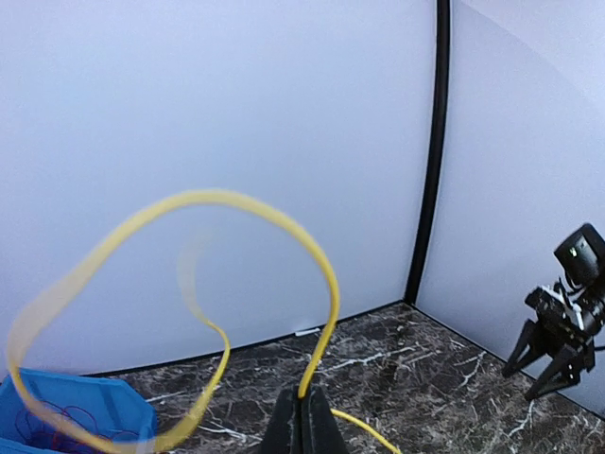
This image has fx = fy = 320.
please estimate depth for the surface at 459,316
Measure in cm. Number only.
81.1
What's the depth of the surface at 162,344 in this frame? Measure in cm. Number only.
59.8
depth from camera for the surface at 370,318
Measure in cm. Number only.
81.2
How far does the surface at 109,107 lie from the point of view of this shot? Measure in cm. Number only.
43.5
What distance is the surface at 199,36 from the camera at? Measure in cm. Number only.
47.0
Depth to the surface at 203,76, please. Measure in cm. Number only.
49.7
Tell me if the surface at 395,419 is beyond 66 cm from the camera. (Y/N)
N
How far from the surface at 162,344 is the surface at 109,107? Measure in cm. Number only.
46.1
